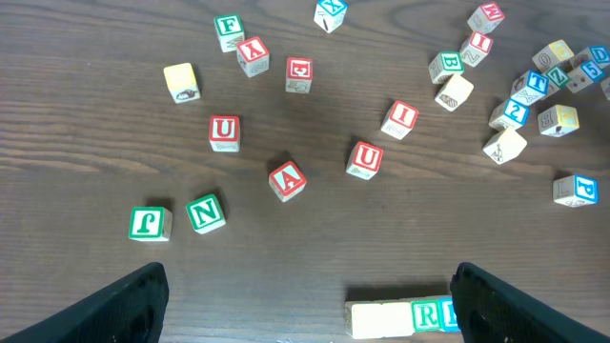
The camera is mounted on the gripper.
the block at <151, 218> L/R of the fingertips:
left
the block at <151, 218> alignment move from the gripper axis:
left: 150 mm and down: 99 mm
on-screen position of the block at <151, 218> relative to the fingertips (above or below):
above
